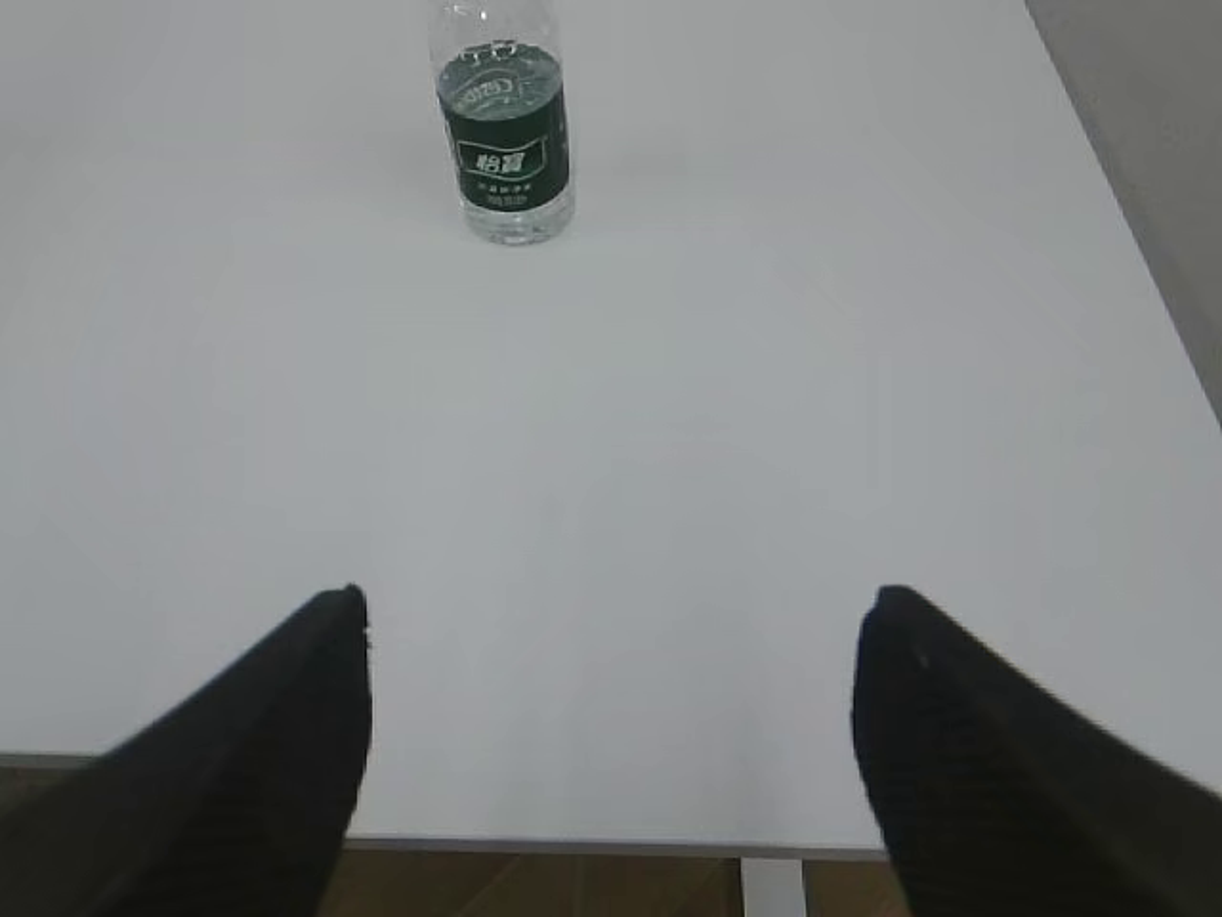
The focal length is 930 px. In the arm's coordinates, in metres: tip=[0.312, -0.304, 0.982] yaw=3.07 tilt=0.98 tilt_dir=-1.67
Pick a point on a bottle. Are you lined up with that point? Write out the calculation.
Bottle: pixel (493, 48)
Spot straight below the gripper: (565, 859)
Offset right in the image ≈ -0.035 m
Offset up in the image ≈ 0.313 m
Image right, in the arm's axes = (cos(yaw), sin(yaw)) = (cos(3.07), sin(3.07)) = (-0.997, 0.072)
Image up, in the arm's axes = (-sin(yaw), cos(yaw)) = (-0.072, -0.997)
Move = offset right × image right + offset up × image up = -0.035 × (-0.997, 0.072) + 0.313 × (-0.072, -0.997) = (0.012, -0.315) m
Goal = tip + move = (0.312, -0.304) + (0.012, -0.315) = (0.324, -0.619) m
Length of the move = √(0.012² + (-0.315)²) = 0.315 m
Lined up (within 0.02 m)? 0.315 ≥ 0.02, so no
